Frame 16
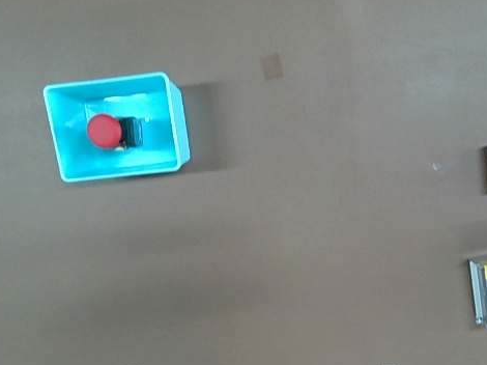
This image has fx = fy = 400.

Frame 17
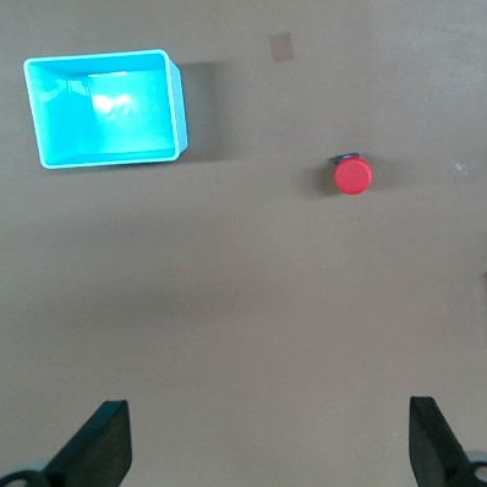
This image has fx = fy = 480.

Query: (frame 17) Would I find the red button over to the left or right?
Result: right
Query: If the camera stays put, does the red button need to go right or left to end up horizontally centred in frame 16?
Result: right
